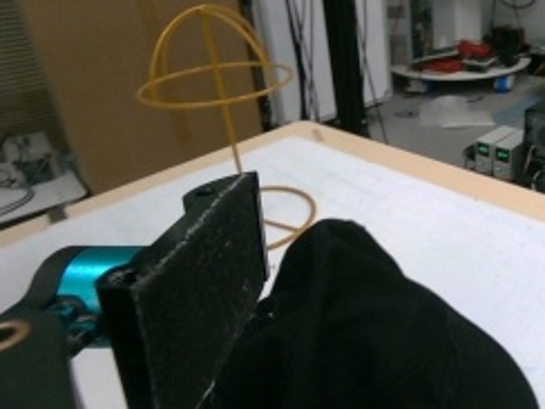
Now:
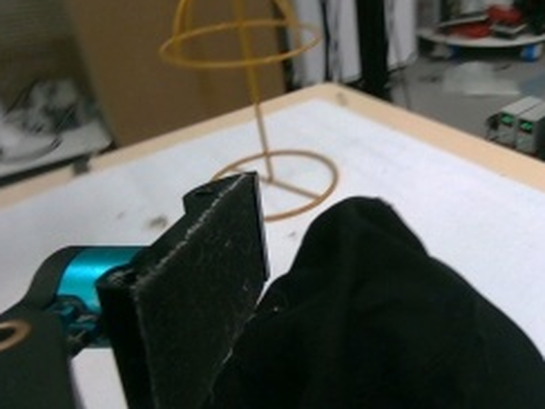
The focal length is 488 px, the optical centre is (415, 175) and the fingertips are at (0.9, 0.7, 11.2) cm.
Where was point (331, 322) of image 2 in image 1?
[307, 335]
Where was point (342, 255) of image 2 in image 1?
[316, 271]
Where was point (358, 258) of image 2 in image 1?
[330, 273]
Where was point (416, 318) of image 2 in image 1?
[388, 327]
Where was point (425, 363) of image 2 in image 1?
[398, 368]
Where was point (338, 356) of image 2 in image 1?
[315, 366]
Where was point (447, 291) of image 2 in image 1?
[418, 303]
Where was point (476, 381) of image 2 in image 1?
[450, 386]
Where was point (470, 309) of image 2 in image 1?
[441, 320]
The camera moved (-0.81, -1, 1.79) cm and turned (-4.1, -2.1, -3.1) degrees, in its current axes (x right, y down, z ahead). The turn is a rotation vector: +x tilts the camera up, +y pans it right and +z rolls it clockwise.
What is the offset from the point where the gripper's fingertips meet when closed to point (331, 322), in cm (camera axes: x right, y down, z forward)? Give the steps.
In image 1: (307, 335)
Lens distortion: small
Corrected for the turn = (307, 335) rotated by (4.1, 2.1, 3.1) degrees = (320, 291)
Parallax in y = 291 - 322 = -31 px
Pixels from centre = 291 - 175 = 116 px
Depth = (focal length * move down - pixels from centre * move ahead) / parallax = (488 * (-1) - 116 * 1.79) / (-31) = (-488 - 207.64) / (-31) = -695.64 / (-31) = 22.4 cm
Right of the camera = (x - centre x) * depth / focal length = (331 - 415) * 22.4 / 488 = -3.9 cm
Down from the camera = (y - centre y) * depth / focal length = (322 - 175) * 22.4 / 488 = 6.7 cm
From the fingertips = (right, down, depth) - fingertips = (-3.9, 6.7, 22.4) - (0.9, 0.7, 11.2) = (-4.8, 6.0, 11.2) cm
Is that point where the fingertips would close? no
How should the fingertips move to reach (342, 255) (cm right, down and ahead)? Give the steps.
In image 1: (316, 271)
Lens distortion: small
Corrected for the turn = (316, 271) rotated by (4.1, 2.1, 3.1) degrees = (331, 230)
Parallax in y = 230 - 255 = -25 px
Pixels from centre = 230 - 175 = 55 px
Depth = (focal length * move down - pixels from centre * move ahead) / parallax = (488 * (-1) - 55 * 1.79) / (-25) = (-488 - 98.45) / (-25) = -586.45 / (-25) = 23.5 cm
Right of the camera = (x - centre x) * depth / focal length = (342 - 415) * 23.5 / 488 = -3.5 cm
Down from the camera = (y - centre y) * depth / focal length = (255 - 175) * 23.5 / 488 = 3.9 cm
From the fingertips = (right, down, depth) - fingertips = (-3.5, 3.9, 23.5) - (0.9, 0.7, 11.2) = (-4.4, 3.2, 12.3) cm
Is that point where the fingertips would close? no
